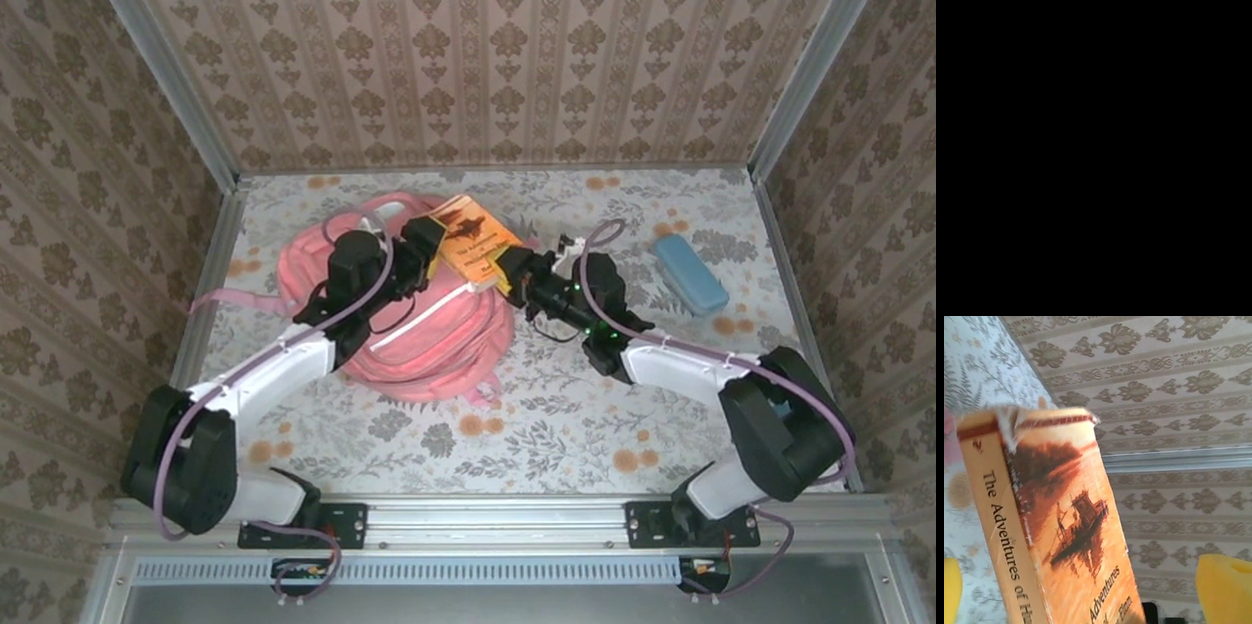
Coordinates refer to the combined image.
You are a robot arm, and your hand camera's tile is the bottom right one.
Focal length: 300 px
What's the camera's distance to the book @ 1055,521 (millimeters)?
133 millimeters.
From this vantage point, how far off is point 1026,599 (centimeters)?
11.5 centimeters.
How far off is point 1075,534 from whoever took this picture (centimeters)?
14.8 centimeters.
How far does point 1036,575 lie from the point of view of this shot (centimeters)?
11.4 centimeters.
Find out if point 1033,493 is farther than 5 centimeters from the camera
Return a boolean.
True
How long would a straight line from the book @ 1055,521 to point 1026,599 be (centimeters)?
3.4 centimeters.
